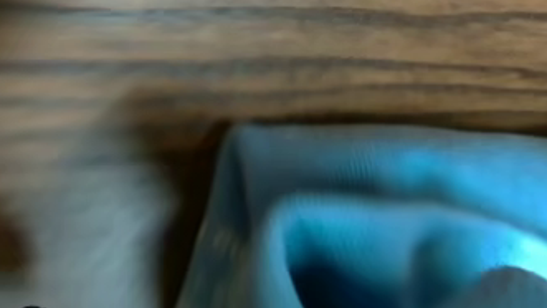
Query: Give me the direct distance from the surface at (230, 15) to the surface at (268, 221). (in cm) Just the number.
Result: 3.8
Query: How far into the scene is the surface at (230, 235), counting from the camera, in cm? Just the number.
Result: 10.9
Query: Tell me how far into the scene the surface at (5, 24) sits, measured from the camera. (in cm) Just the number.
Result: 8.1
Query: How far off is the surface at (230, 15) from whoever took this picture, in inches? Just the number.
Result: 3.7
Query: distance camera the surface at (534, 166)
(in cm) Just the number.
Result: 13.3
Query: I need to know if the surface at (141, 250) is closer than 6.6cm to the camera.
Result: nope
